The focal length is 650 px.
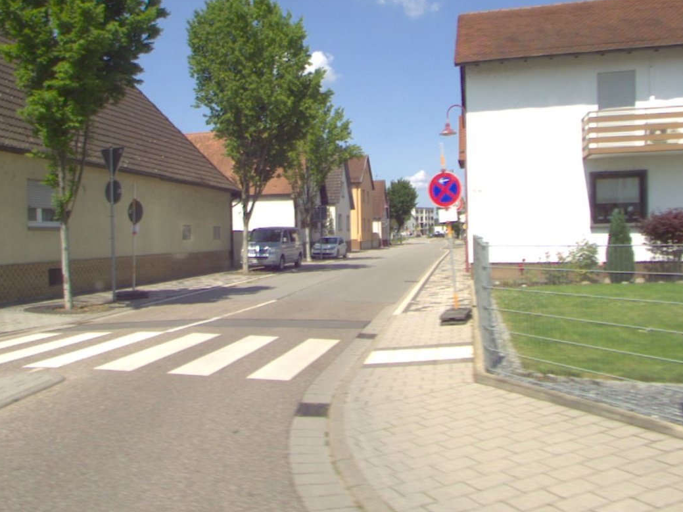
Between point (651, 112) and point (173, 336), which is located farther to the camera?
point (651, 112)

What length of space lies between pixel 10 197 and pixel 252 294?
266 inches

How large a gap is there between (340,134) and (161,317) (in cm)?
2528

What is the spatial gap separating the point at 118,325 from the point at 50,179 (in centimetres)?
459

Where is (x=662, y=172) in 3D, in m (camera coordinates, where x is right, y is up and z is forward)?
(8.75, 2.21, 18.31)

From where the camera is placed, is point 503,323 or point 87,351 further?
point 503,323

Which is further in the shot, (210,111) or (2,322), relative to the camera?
(210,111)

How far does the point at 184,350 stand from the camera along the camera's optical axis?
9011 millimetres

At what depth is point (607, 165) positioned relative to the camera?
18.5 m

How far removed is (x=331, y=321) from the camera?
12.4m

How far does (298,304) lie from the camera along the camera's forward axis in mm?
15024

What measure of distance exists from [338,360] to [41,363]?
3.81 meters

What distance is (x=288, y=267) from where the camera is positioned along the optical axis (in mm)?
32222

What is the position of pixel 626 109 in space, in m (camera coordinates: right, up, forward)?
(7.90, 3.93, 18.50)

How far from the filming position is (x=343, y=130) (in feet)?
126

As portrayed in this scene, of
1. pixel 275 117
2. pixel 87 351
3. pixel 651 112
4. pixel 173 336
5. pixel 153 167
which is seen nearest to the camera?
pixel 87 351

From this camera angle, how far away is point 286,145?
30.1m

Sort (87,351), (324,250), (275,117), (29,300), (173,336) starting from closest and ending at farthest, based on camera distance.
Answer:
1. (87,351)
2. (173,336)
3. (29,300)
4. (275,117)
5. (324,250)

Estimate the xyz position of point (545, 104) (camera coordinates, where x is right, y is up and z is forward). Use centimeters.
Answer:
(578, 417, 1881)

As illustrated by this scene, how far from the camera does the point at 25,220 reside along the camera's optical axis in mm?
16486

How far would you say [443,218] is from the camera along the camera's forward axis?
234 feet

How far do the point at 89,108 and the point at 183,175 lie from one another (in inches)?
471

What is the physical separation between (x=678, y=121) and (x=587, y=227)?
3581 millimetres
